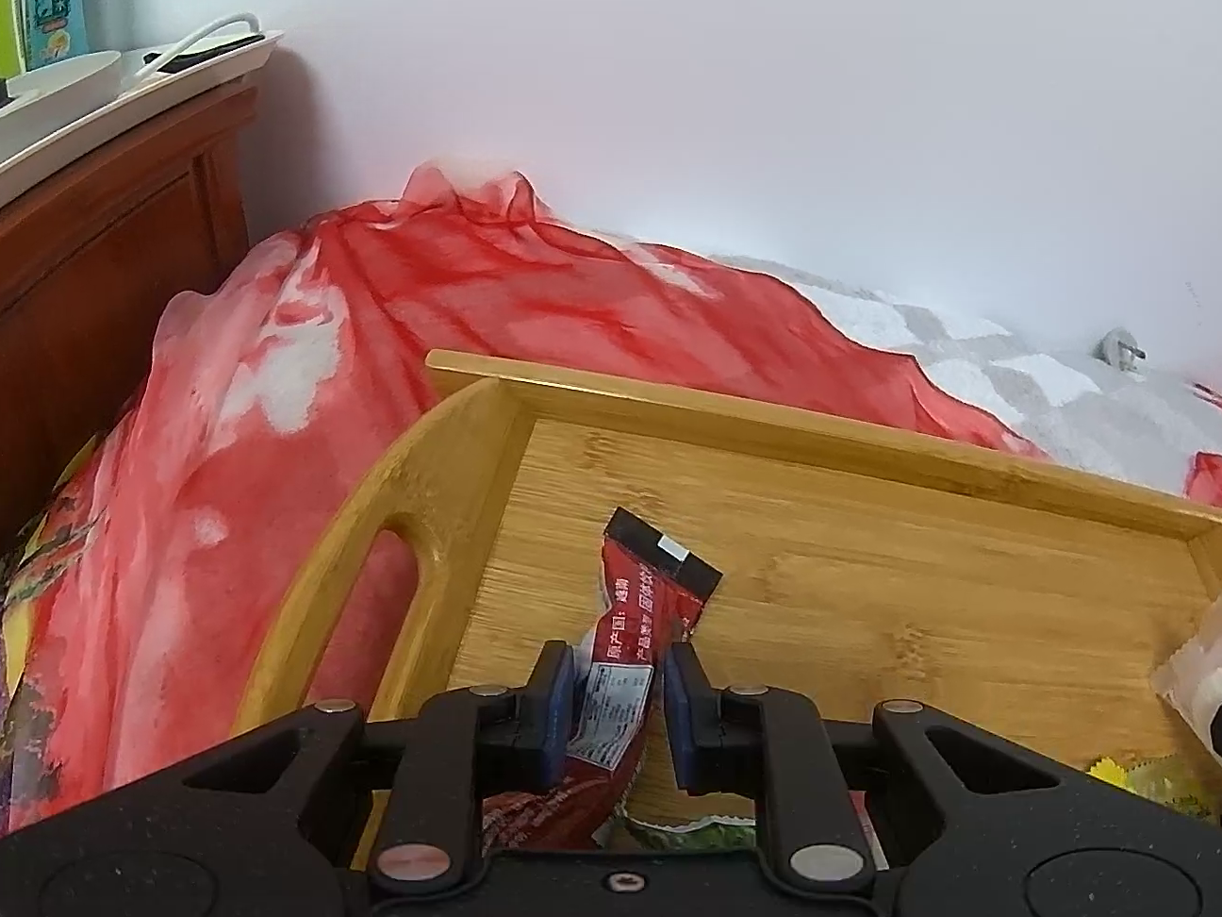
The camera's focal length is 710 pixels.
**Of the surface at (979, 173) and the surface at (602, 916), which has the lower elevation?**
the surface at (979, 173)

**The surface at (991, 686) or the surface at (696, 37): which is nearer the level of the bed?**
the surface at (991, 686)

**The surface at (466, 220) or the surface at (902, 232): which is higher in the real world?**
the surface at (902, 232)

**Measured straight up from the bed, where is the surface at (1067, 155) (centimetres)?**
11.5 centimetres

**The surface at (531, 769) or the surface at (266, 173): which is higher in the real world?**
the surface at (531, 769)

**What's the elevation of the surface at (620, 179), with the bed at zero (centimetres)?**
1.6 centimetres

